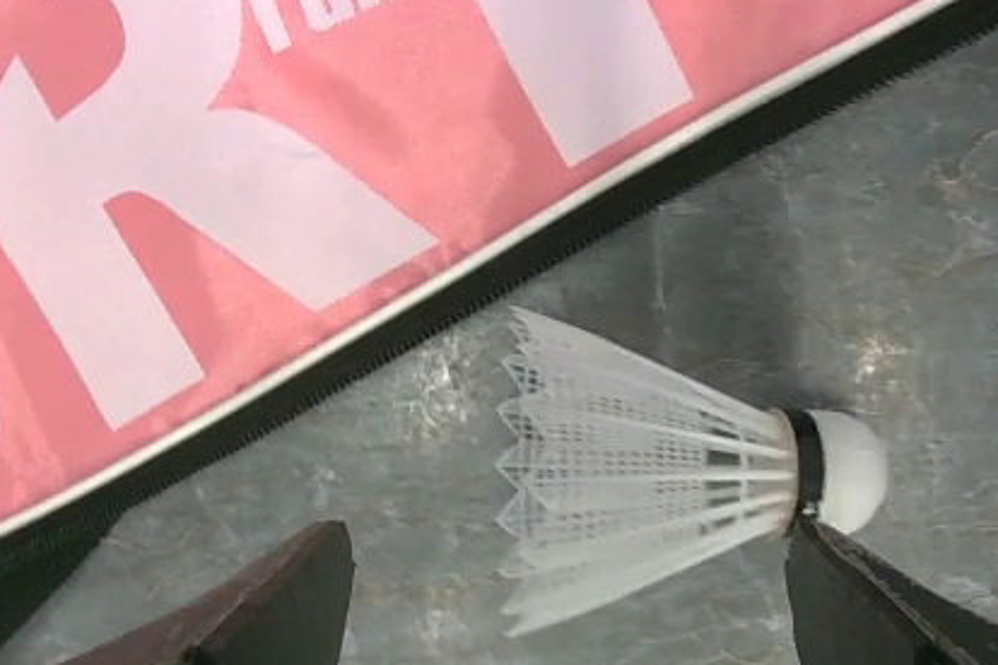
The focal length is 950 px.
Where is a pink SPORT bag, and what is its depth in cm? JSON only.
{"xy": [196, 116], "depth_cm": 18.7}
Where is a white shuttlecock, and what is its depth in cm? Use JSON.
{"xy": [642, 471], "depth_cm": 18.3}
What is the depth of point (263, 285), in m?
0.194
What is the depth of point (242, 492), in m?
0.224
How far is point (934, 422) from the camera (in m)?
0.203
